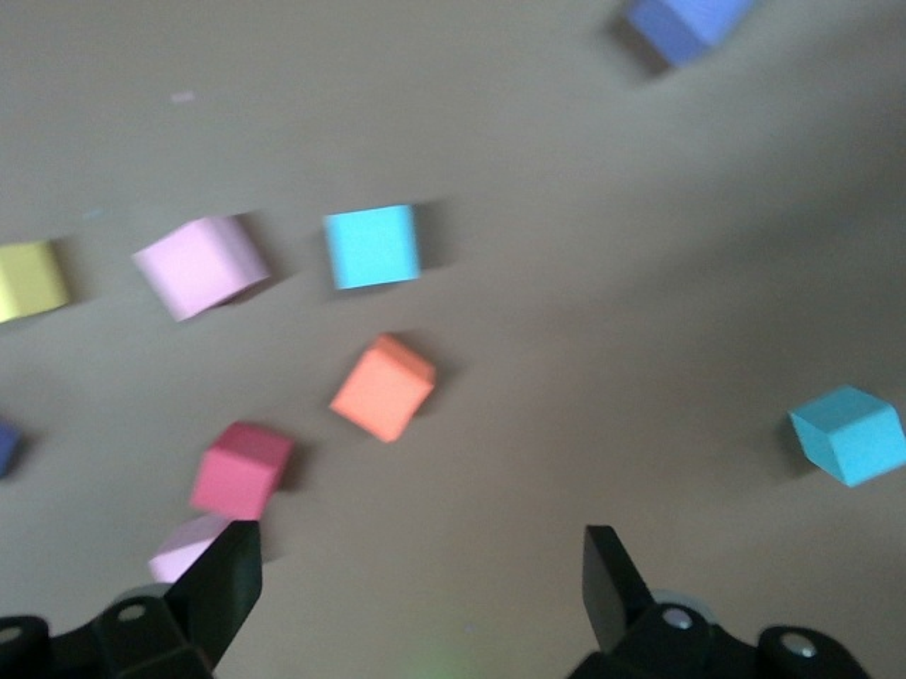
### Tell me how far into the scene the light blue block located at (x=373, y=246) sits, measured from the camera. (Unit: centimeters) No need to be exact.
About 43 centimeters.

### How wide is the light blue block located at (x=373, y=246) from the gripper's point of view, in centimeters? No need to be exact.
Looks like 7 centimeters.

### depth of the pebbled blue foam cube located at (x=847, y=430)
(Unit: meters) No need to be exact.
About 0.49 meters from the camera.

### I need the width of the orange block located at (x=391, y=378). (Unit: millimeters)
That'd be about 62 millimeters.

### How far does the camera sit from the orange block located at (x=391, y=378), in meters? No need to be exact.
The orange block located at (x=391, y=378) sits about 0.46 meters away.

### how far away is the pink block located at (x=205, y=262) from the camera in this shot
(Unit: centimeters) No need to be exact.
44 centimeters or so.

